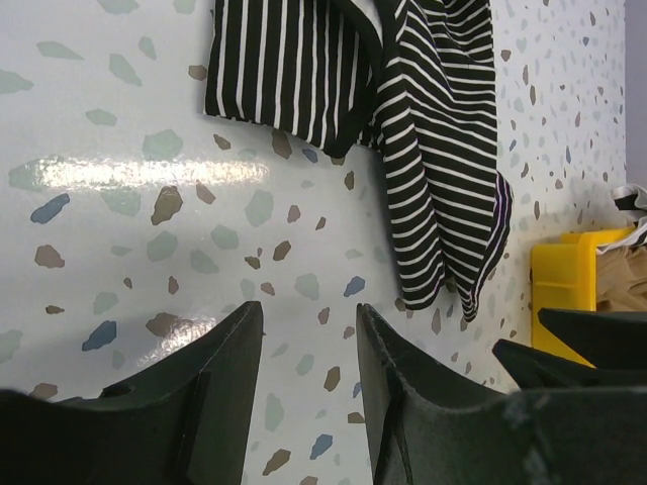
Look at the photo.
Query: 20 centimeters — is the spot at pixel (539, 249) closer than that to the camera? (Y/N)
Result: N
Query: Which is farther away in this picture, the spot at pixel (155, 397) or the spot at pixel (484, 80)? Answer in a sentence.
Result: From the camera's viewpoint, the farther of the spot at pixel (155, 397) and the spot at pixel (484, 80) is the spot at pixel (484, 80).
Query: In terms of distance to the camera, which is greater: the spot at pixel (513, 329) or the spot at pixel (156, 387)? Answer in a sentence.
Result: As for the spot at pixel (513, 329) and the spot at pixel (156, 387), the farther away is the spot at pixel (513, 329).
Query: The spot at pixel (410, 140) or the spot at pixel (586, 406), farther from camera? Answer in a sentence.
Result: Comparing the spot at pixel (410, 140) with the spot at pixel (586, 406), the object at greater depth is the spot at pixel (410, 140).
